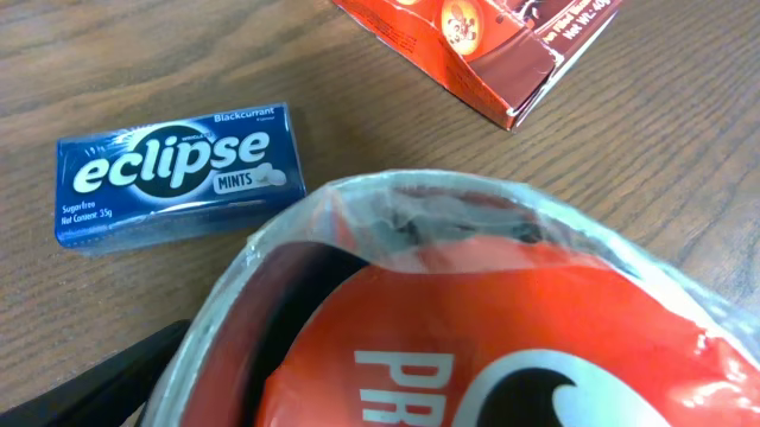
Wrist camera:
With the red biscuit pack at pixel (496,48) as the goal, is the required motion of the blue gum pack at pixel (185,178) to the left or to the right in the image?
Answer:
right
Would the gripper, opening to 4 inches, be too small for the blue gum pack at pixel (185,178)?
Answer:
No
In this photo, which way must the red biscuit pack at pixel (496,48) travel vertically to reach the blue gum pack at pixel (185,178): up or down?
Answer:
down
